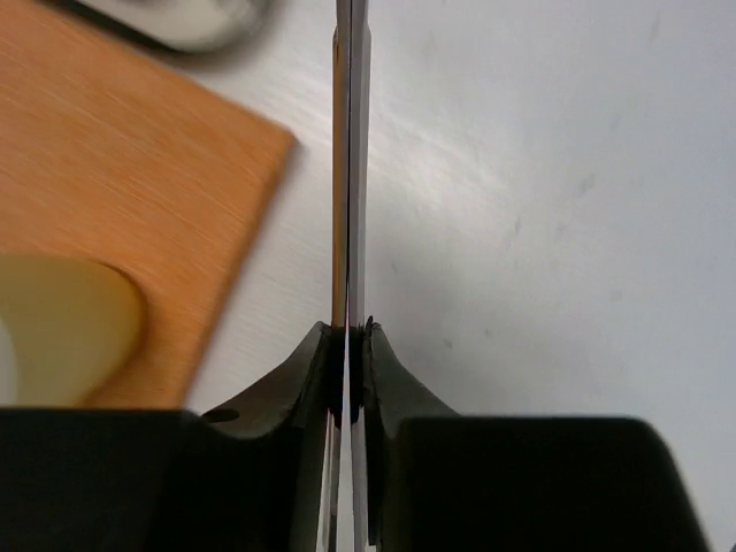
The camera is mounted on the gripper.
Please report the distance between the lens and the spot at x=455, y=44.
The spot at x=455, y=44 sits about 23 centimetres away.
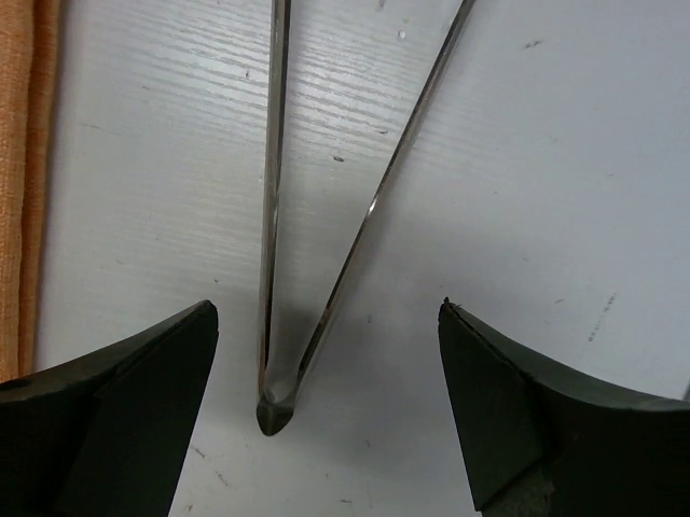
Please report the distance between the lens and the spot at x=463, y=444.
The spot at x=463, y=444 sits about 12 centimetres away.
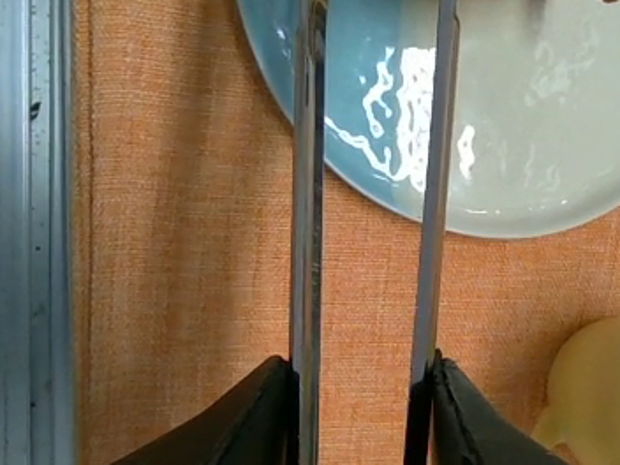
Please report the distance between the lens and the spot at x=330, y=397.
The spot at x=330, y=397 sits about 28 centimetres away.
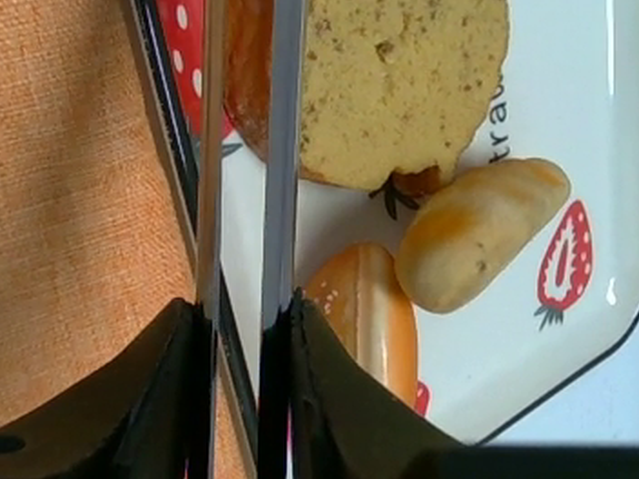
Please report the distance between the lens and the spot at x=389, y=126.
The spot at x=389, y=126 sits about 26 centimetres away.
